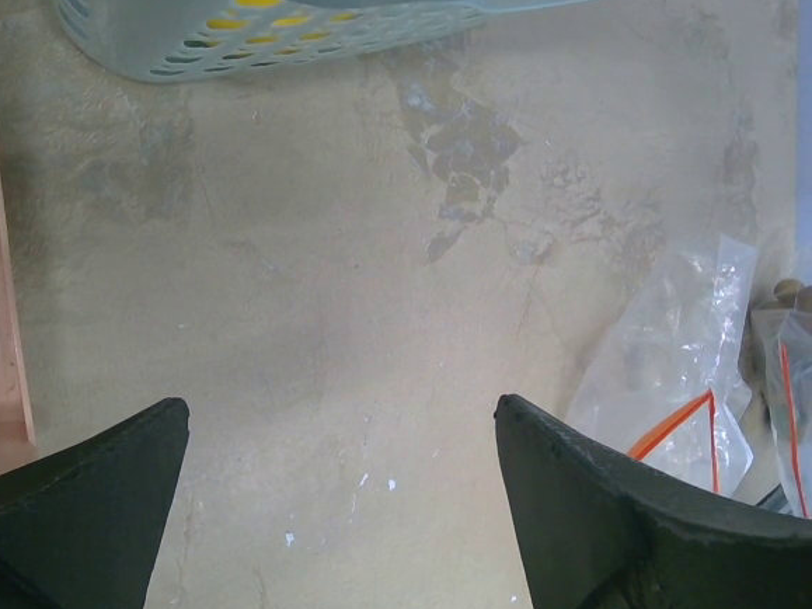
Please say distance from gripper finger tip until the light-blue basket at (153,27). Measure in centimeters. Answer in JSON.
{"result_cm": 13.5}

